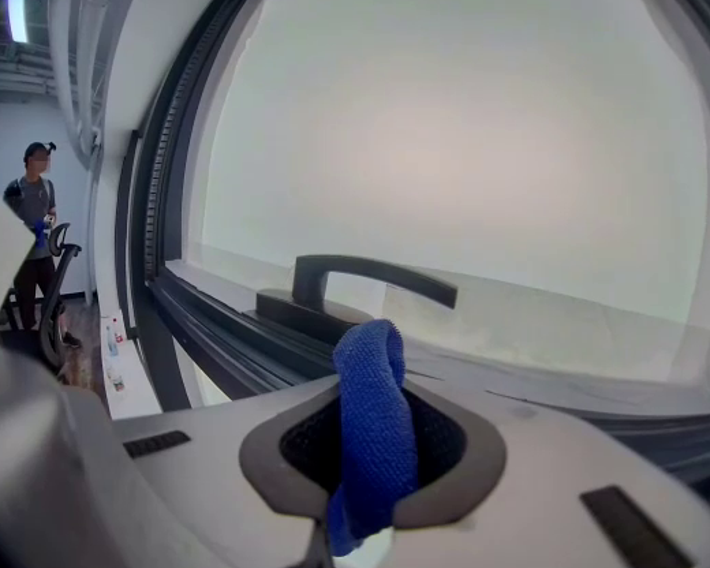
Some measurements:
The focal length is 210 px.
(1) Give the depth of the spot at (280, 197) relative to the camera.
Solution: Roughly 21.3 centimeters
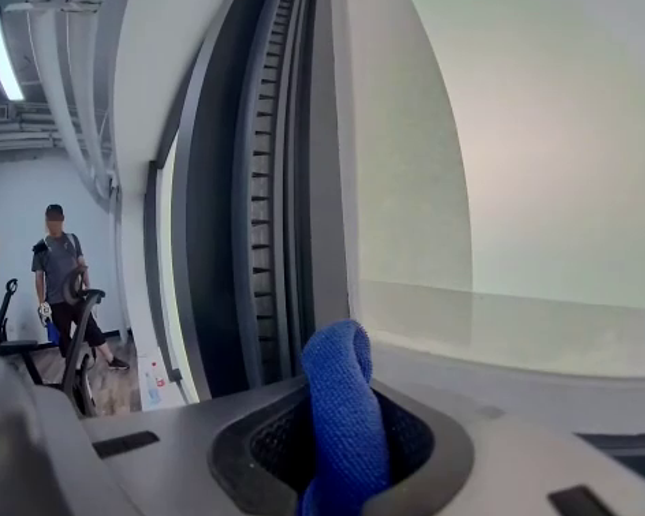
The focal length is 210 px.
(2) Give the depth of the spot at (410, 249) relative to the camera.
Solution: Roughly 13.4 centimeters
